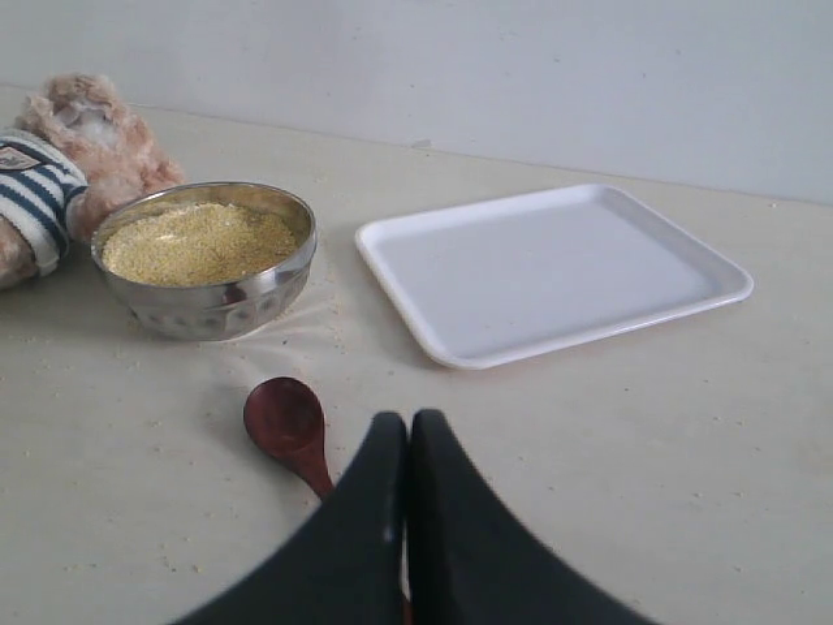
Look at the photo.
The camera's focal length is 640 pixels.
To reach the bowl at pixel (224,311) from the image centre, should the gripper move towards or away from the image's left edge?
Towards.
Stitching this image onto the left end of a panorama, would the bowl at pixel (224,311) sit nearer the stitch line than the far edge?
No.
